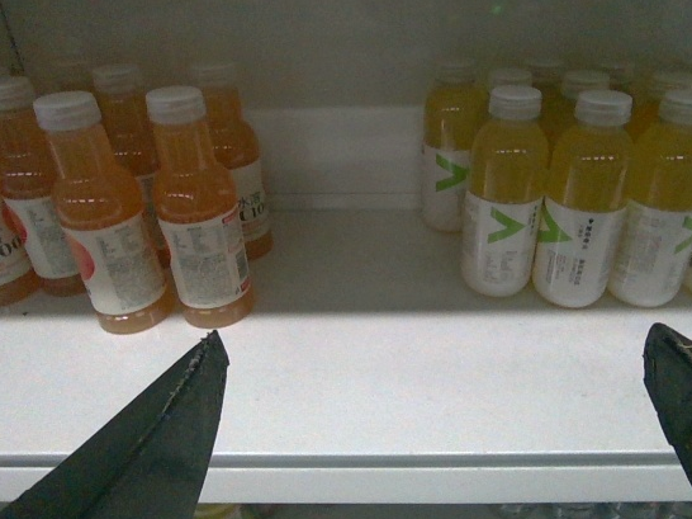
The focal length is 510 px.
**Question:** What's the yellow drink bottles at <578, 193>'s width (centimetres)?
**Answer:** 6.2 centimetres

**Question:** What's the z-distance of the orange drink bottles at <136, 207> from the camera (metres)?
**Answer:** 0.396 metres

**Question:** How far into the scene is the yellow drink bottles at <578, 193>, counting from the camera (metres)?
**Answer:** 0.398 metres

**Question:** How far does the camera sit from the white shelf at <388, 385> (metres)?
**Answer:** 0.375 metres

